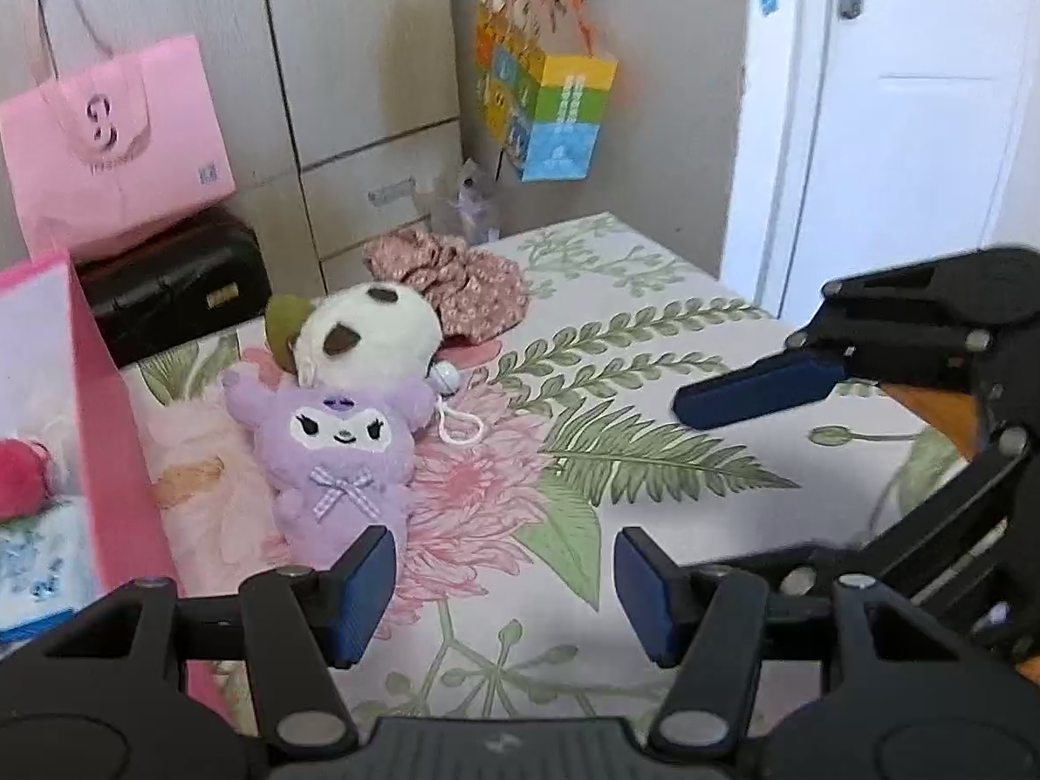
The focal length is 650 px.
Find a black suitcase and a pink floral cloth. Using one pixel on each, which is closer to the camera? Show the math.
Black suitcase: at (177, 278), depth ≈ 80.2 cm
Pink floral cloth: at (448, 278), depth ≈ 40.0 cm
Comparison: 40.0 < 80.2
Closer to the camera: pink floral cloth
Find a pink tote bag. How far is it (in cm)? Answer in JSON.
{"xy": [116, 165], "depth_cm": 74.4}
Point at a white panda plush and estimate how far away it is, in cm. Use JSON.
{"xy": [373, 331], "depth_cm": 33.0}
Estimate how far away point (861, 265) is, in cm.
97.8
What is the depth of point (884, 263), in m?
1.016
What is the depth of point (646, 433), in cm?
34.7
